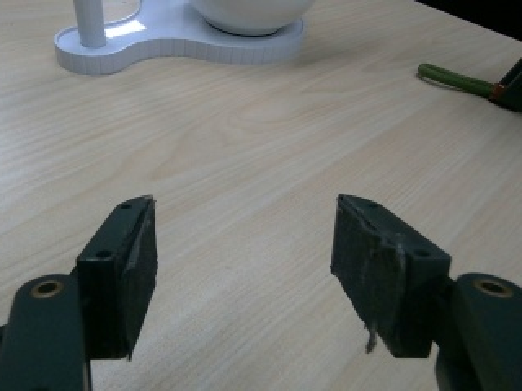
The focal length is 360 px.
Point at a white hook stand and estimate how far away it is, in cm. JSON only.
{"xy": [167, 31], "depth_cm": 30.4}
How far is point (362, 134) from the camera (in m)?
0.260
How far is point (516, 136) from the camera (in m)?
0.286
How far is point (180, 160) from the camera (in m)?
0.216
